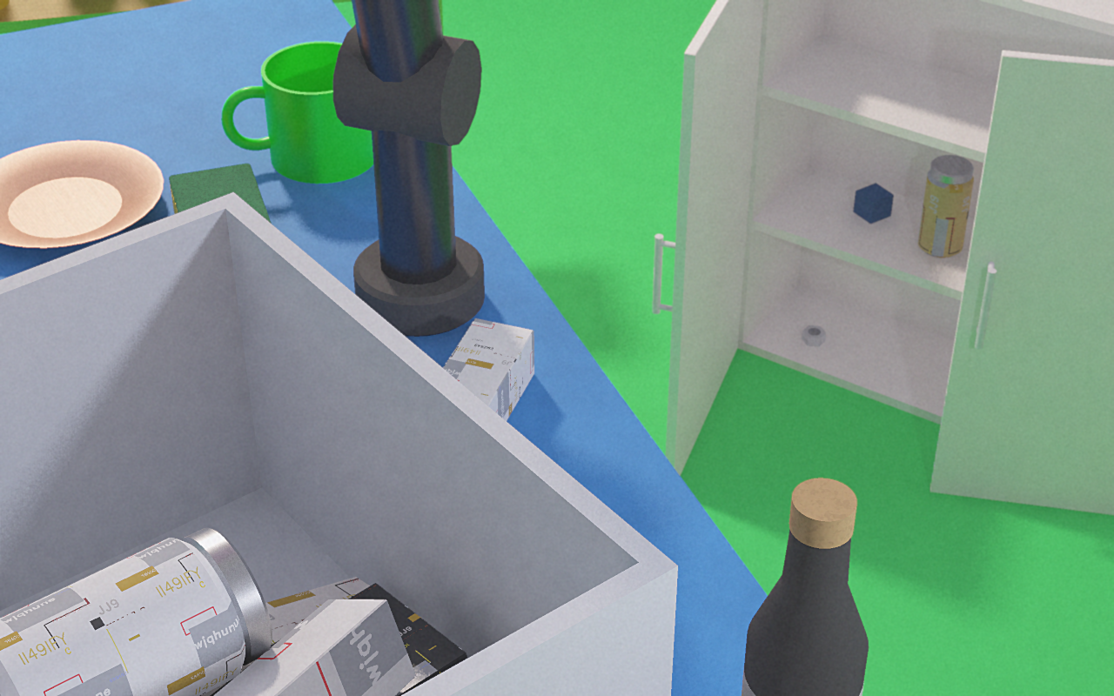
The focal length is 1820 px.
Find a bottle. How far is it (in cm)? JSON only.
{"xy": [810, 605], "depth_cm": 86.5}
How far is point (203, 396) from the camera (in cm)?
112.3
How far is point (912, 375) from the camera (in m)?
2.795
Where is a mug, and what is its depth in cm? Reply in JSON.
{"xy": [303, 117], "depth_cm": 146.0}
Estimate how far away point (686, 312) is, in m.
2.436
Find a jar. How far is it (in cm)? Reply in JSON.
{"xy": [141, 626], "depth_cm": 83.8}
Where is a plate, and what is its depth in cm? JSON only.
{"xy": [74, 192], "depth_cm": 147.9}
